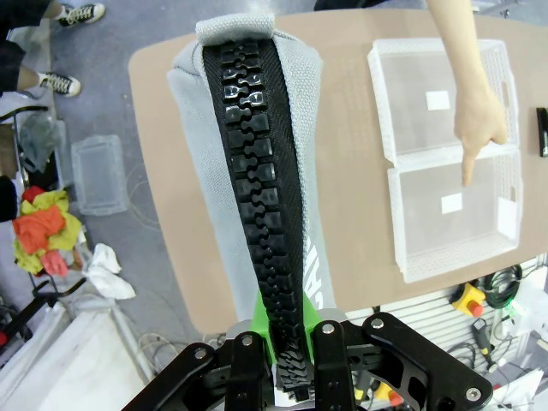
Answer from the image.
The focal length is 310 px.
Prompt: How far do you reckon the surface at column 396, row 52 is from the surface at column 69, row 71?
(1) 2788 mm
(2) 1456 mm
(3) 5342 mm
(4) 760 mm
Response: 2

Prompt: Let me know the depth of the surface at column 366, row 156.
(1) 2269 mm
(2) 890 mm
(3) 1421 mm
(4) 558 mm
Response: 4

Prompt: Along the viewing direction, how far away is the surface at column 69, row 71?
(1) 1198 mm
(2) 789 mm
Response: 1

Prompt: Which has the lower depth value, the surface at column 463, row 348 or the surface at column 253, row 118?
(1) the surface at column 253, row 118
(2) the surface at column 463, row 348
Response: 1

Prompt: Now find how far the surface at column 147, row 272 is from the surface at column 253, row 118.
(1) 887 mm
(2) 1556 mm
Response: 2

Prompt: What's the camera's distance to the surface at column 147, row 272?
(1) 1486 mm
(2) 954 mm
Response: 1

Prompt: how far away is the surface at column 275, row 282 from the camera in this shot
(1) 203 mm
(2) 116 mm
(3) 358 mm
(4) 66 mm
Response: 2

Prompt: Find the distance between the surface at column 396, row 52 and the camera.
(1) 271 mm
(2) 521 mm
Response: 2

